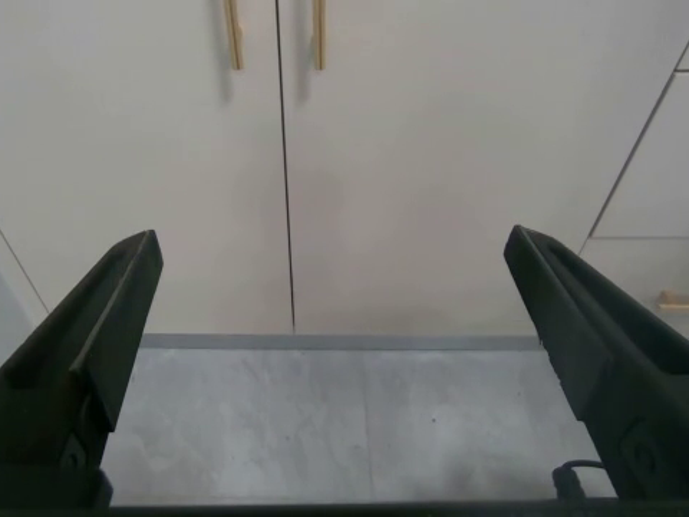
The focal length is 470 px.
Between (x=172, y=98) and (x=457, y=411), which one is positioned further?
(x=457, y=411)

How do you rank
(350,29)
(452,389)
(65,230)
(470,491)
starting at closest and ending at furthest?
(350,29) → (65,230) → (470,491) → (452,389)

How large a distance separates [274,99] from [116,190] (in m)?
0.231

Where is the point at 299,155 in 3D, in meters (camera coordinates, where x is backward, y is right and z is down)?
(-0.545, -0.055, -0.120)

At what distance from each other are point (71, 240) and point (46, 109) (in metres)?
0.189

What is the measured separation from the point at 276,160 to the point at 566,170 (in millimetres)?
347

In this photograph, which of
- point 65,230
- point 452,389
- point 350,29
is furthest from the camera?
point 452,389

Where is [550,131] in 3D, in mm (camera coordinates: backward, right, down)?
(-548, 228, -143)

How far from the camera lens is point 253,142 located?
1.738 feet

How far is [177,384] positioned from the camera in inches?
30.88

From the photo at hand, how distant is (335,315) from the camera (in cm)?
73.9

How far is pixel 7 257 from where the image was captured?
614 millimetres

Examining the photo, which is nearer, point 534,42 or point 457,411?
point 534,42

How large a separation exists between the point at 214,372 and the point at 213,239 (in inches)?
11.82

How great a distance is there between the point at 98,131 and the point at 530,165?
19.77 inches

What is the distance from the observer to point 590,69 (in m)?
0.504

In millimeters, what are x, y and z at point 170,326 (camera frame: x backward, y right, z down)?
(-733, -283, 109)

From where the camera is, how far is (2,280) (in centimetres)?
63.5

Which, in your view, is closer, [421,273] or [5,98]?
[5,98]

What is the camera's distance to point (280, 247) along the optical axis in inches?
25.15

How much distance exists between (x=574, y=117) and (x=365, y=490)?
22.05 inches

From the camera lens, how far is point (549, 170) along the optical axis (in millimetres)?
584

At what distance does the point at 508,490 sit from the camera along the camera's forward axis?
27.67 inches
